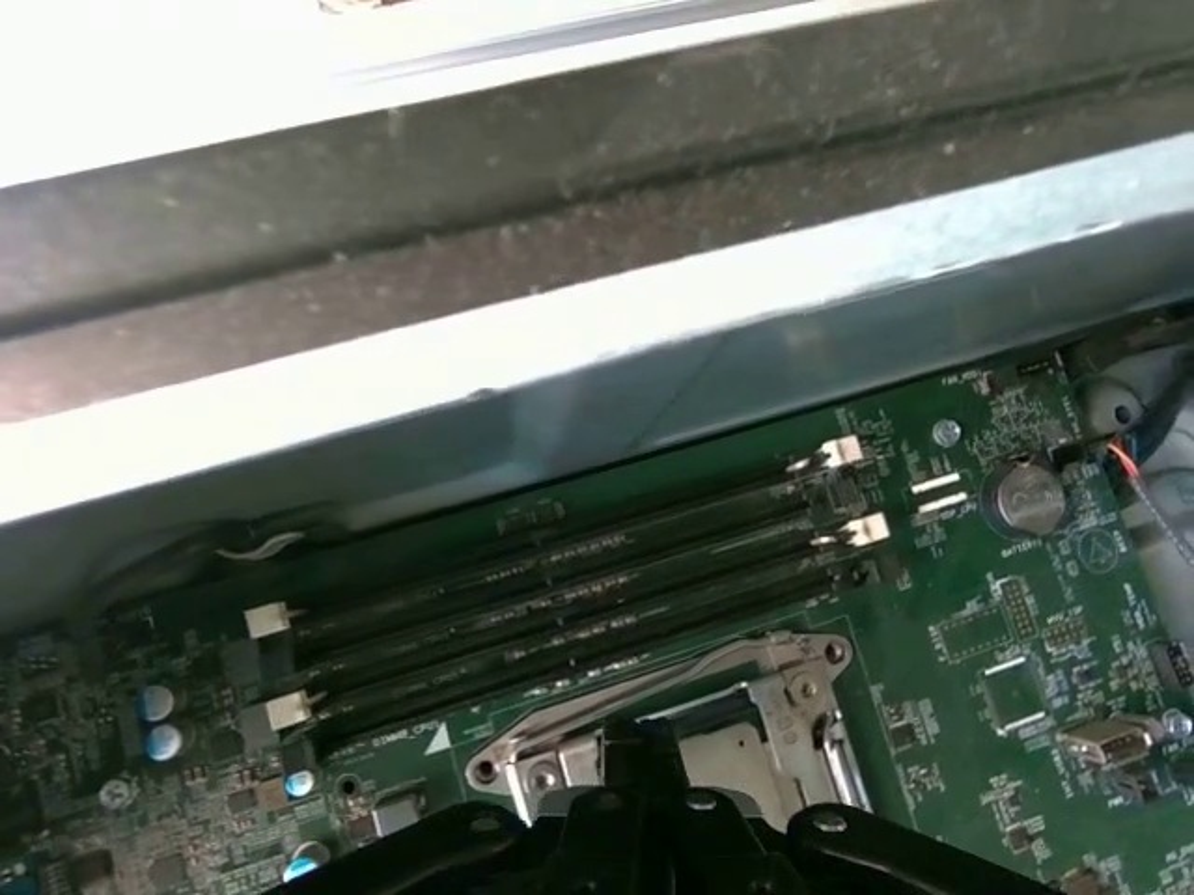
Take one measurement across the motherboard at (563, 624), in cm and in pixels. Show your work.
True span ≈ 28.7 cm
Edge pixels: (62, 624), (1159, 624)
Apparent span = 1159 − 62 = 1097 px
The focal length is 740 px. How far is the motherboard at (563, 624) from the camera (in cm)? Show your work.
Distance = focal length × true span / apparent span = 740 × 28.7 / 1097 = 19.4 cm
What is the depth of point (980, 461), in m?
0.208
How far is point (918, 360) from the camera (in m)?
0.183
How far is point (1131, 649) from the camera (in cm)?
20.4
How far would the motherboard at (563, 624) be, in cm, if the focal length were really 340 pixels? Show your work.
Distance = focal length × true span / apparent span = 340 × 28.7 / 1097 = 8.9 cm
